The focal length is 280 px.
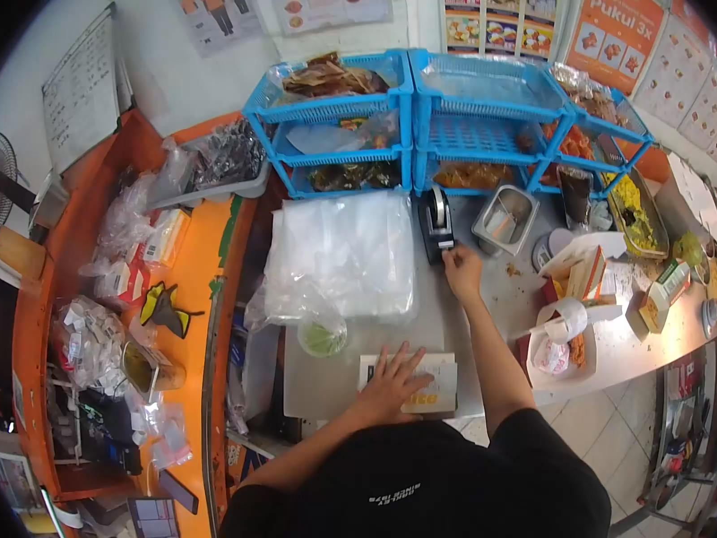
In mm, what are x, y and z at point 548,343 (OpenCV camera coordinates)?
(402, 155, 469)

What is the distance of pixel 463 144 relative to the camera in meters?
0.56

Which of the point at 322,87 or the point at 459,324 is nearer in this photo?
the point at 322,87

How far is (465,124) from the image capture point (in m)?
0.56

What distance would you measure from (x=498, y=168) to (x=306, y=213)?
1.706 feet

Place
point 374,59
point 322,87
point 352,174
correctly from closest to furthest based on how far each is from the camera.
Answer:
point 322,87 < point 374,59 < point 352,174

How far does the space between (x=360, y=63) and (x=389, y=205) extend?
13.15 inches

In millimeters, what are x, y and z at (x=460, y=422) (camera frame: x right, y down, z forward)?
(503, 764, 1156)

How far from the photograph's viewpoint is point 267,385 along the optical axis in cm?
130.3

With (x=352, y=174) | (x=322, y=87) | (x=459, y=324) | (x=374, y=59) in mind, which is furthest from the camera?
(x=352, y=174)

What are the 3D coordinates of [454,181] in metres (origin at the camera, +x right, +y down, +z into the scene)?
(0.248, -0.230, 0.661)

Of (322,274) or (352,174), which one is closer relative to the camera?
(322,274)

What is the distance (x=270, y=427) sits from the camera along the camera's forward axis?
4.161ft

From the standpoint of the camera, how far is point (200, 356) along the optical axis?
60.6 centimetres

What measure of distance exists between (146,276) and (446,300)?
0.94 metres

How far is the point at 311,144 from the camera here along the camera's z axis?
0.60 meters

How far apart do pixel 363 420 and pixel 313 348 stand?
15.7 centimetres

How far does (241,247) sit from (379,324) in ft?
1.57

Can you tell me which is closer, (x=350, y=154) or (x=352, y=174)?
(x=350, y=154)

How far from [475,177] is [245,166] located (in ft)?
2.04

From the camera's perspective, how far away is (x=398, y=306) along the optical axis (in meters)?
0.53

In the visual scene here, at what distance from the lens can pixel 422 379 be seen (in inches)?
17.52

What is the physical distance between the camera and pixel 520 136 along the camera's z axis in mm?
523
